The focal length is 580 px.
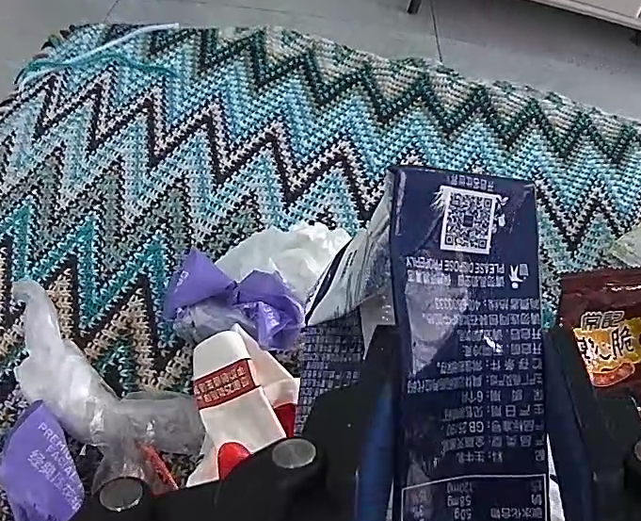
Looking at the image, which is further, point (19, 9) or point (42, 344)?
point (19, 9)

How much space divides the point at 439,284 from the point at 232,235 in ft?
0.70

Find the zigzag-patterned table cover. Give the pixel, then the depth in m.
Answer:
[152,182], 0.325 m

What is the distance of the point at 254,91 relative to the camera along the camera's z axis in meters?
0.38

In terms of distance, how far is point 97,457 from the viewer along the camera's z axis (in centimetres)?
22.1

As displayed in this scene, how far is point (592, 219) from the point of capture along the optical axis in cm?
35.2

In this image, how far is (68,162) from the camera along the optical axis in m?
0.32

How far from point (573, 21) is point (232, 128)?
146.8 cm

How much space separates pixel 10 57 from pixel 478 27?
1.14m

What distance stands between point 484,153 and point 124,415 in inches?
10.97

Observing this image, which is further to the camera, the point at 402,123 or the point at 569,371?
the point at 402,123

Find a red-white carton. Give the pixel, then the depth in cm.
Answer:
(242,388), 22.1 cm

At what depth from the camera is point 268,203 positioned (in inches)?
12.87

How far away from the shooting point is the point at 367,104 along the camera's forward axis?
1.269ft

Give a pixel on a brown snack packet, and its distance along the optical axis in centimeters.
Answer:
(632,350), 28.9 centimeters

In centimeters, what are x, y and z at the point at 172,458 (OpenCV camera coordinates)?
(-6.5, 8.2, 22.8)

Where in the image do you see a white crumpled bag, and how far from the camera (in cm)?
(293, 251), 27.9 cm

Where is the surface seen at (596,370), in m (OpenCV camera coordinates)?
(0.142, 0.062, 0.279)

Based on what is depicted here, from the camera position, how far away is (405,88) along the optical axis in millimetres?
400

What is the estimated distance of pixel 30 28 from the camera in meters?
1.16

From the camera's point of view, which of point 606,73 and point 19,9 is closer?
point 19,9

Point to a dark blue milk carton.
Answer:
(469, 322)
